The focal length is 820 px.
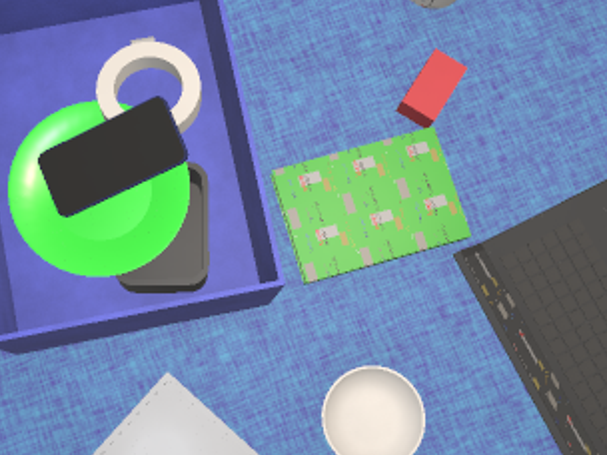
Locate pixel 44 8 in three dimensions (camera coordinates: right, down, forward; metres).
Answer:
(-0.308, -0.261, 0.959)

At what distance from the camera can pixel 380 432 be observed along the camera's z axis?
3.126 ft

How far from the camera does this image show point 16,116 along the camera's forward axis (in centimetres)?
97.3

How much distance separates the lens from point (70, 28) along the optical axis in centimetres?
100.6

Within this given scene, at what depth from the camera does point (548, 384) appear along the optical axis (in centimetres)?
89.6

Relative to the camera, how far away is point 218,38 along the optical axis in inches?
36.03

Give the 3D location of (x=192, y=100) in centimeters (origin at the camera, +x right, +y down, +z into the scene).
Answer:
(-12.1, -13.8, 88.7)

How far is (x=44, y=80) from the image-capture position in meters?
0.987

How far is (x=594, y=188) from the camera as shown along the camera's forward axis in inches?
41.12

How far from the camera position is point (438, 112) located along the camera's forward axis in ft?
3.332

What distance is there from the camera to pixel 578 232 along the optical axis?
1.028 metres
